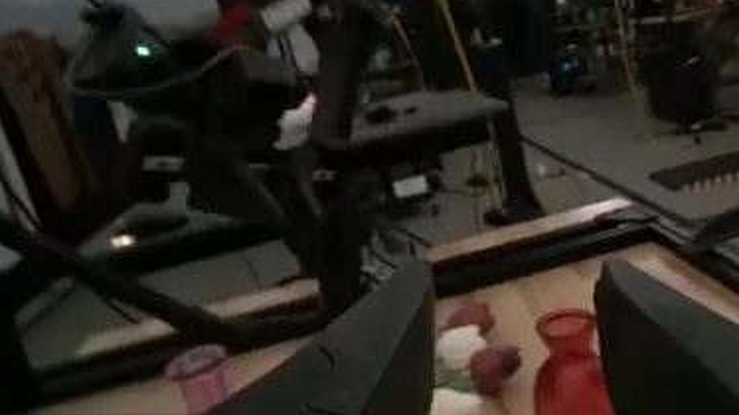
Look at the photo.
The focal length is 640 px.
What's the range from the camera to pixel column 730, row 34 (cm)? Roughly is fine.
410cm

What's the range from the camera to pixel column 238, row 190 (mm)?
482mm

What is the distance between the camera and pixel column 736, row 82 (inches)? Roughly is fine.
164in

